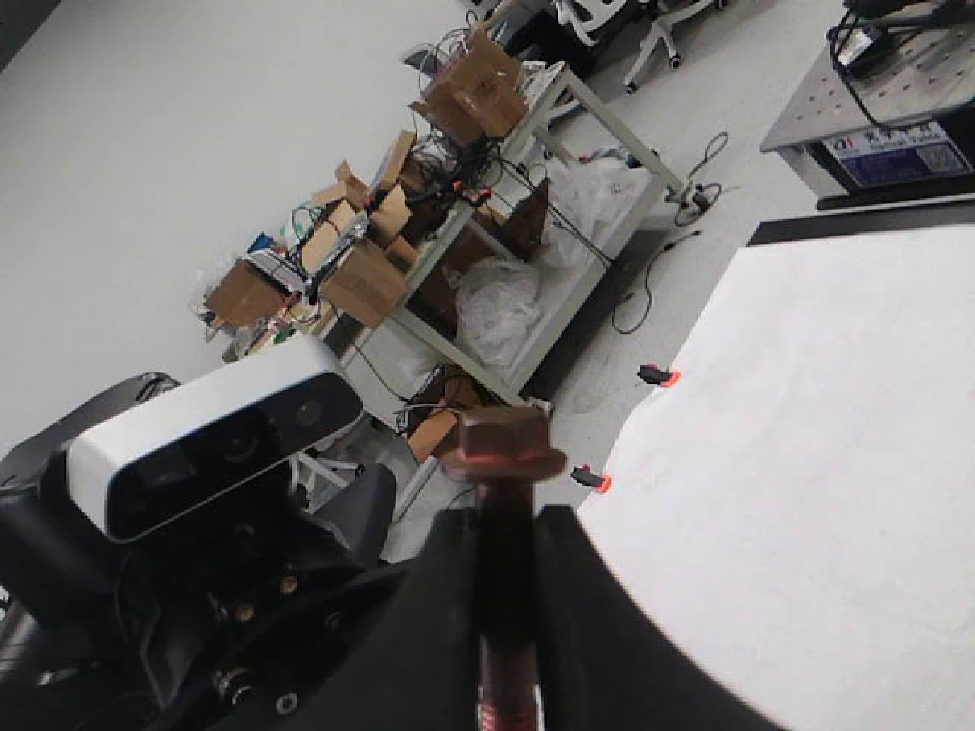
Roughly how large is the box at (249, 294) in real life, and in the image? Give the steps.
Actual span ≈ 24.9 cm
Opposite edges: (227, 322), (264, 278)
Apparent span = √((264 − 227)² + (322 − 278)²) = 57 px
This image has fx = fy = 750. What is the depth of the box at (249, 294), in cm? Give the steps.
Depth = focal length × actual span / apparent span = 750 × 24.9 / 57 = 327.6 cm
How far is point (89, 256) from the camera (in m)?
3.522
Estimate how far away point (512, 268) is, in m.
2.747
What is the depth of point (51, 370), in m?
3.498
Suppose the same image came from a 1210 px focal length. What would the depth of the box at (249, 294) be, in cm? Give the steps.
Depth = focal length × actual span / apparent span = 1210 × 24.9 / 57 = 528.6 cm
